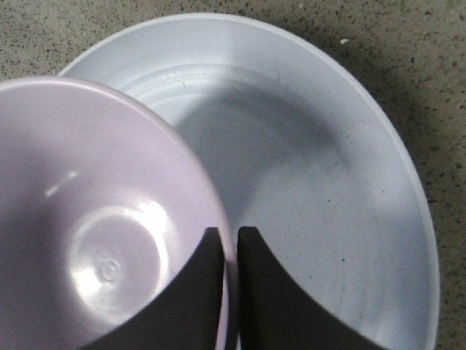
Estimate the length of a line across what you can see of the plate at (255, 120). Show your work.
Physical size ≈ 16.2 cm
Edges: (148, 22), (438, 287)
Size in the image = sqrt((438 - 148)^2 + (287 - 22)^2) = 393 px
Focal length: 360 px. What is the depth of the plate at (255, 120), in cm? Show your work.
Depth = focal length * physical size / size in the image = 360 * 16.2 / 393 = 14.8 cm
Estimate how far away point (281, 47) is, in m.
0.155
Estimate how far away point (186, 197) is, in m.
0.146
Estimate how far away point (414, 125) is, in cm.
15.4
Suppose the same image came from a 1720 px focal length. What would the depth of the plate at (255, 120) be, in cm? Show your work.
Depth = focal length * physical size / size in the image = 1720 * 16.2 / 393 = 70.9 cm
